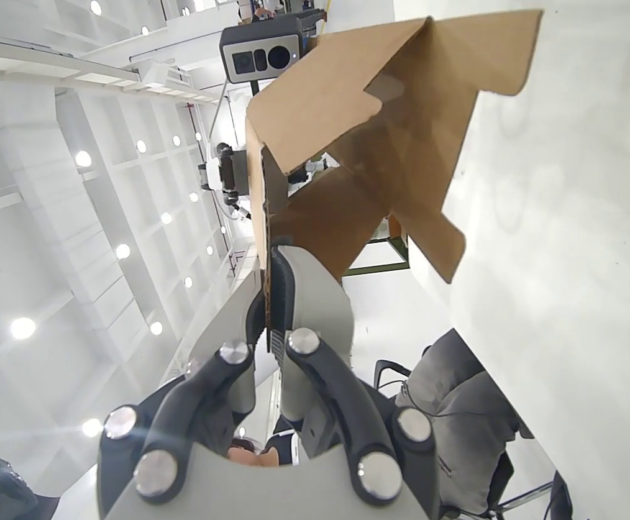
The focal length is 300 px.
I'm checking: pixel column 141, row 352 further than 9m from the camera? no
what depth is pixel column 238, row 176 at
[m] It's 0.24m away.
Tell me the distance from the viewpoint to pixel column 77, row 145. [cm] Estimated at 400cm.
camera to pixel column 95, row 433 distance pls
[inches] 143in from the camera.
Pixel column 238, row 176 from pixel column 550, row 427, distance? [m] 0.39m or so.
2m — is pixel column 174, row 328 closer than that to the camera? no
